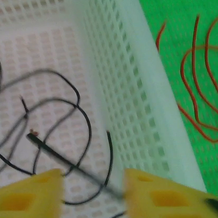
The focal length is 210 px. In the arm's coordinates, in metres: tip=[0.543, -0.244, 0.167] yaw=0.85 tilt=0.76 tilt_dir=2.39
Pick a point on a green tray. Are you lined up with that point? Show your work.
Green tray: at (215, 34)
Going straight down, the gripper lands at: (89, 173)
Gap right in the picture ≈ 0.164 m
Gap up in the picture ≈ 0.168 m
Picture right, in the arm's axes = (cos(yaw), sin(yaw)) = (cos(0.85), sin(0.85)) = (0.660, 0.751)
Picture up, in the arm's axes = (-sin(yaw), cos(yaw)) = (-0.751, 0.660)
Move = gap right × picture right + gap up × picture up = 0.164 × (0.660, 0.751) + 0.168 × (-0.751, 0.660) = (-0.018, 0.234) m
New position = tip + move = (0.543, -0.244) + (-0.018, 0.234) = (0.525, -0.010) m
Length of the move = √((-0.018)² + 0.234²) = 0.235 m
Lined up (within 0.02 m)? 0.235 ≥ 0.02, so no
